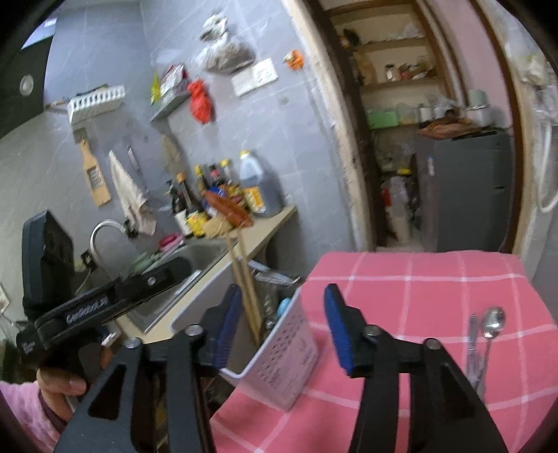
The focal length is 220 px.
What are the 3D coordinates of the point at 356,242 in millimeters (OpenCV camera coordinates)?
(287, 28, 774)

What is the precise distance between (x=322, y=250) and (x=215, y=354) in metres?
0.813

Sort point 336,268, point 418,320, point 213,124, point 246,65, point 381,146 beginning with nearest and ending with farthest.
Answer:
1. point 418,320
2. point 336,268
3. point 246,65
4. point 213,124
5. point 381,146

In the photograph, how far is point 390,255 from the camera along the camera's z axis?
387 mm

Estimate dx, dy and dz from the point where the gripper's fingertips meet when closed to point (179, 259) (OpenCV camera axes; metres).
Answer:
(-0.086, -0.016, 0.038)

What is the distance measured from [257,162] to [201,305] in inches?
23.95

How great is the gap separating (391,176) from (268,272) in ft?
5.494

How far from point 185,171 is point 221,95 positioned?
0.425 m

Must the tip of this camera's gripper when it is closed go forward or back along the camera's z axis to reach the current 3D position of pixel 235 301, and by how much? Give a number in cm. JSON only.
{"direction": "back", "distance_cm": 2.9}

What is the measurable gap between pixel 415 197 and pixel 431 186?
1.658 feet

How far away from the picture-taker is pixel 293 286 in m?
0.214

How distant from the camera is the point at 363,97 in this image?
149.5 centimetres

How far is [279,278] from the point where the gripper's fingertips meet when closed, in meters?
0.091

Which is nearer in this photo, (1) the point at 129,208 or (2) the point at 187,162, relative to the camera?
(1) the point at 129,208

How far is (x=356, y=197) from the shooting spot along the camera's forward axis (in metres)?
0.690

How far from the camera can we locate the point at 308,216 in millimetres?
804

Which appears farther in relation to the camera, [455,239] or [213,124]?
[455,239]

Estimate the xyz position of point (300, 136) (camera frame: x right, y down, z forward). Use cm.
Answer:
(6.7, -32.2, 65.4)

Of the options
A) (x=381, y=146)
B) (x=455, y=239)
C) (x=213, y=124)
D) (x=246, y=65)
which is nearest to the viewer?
(x=246, y=65)

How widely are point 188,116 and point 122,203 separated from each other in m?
0.477

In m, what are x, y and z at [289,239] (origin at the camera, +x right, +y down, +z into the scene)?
(0.039, 0.018, 0.905)

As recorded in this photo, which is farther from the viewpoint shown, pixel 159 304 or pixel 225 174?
pixel 225 174

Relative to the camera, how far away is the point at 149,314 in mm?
449

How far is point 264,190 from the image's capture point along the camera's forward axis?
73.0cm

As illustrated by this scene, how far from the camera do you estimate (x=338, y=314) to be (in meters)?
0.093

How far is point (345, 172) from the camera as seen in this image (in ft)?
2.173

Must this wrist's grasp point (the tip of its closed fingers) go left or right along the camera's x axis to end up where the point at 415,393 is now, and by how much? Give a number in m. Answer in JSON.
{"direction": "right", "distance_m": 0.050}
